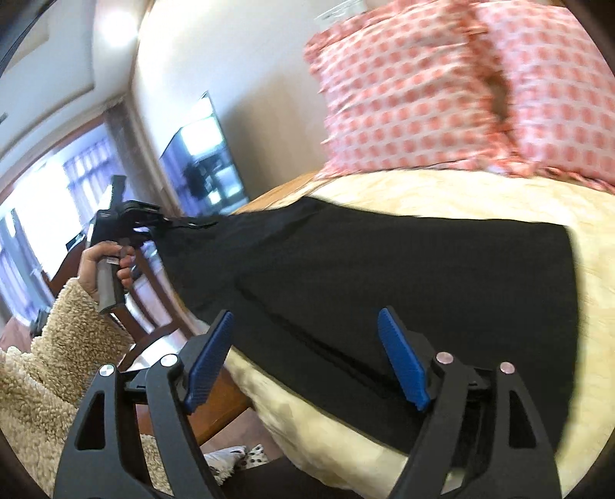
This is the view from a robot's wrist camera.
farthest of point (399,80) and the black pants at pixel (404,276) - Point (399,80)
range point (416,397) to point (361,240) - 19.1 centimetres
